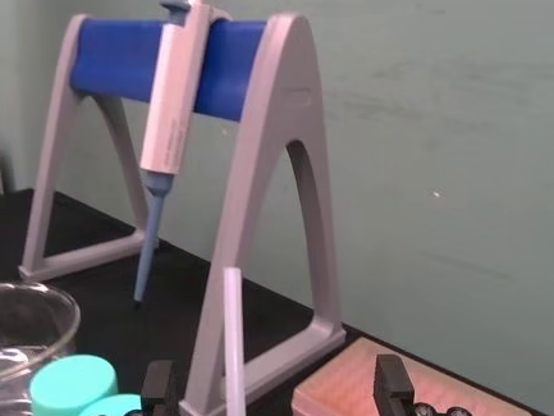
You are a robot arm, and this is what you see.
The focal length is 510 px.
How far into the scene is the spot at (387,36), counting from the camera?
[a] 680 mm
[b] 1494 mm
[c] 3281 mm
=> [a]
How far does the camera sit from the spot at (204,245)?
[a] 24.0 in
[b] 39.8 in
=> [b]
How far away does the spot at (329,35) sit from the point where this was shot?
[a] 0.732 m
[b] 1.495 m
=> [a]
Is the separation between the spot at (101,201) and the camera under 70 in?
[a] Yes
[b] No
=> [a]
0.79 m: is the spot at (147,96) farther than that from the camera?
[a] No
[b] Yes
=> [a]
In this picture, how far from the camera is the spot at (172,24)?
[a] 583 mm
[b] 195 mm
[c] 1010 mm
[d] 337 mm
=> [d]
